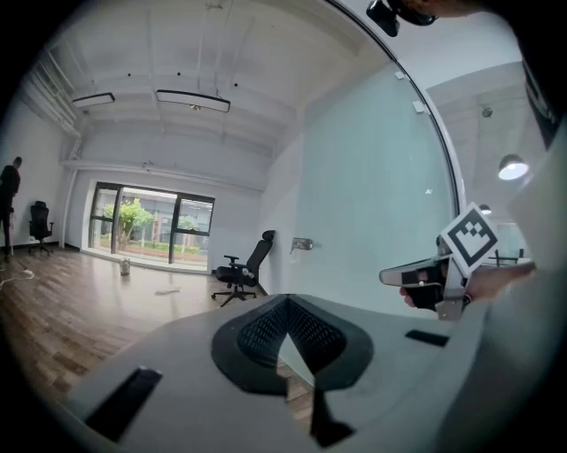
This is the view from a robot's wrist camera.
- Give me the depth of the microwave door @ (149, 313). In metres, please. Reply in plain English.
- I can't spot any microwave door.
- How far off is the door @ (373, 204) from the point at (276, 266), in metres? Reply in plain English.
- About 1.54 m, straight-line.
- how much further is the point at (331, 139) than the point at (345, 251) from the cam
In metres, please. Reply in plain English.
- Something like 0.16 m.
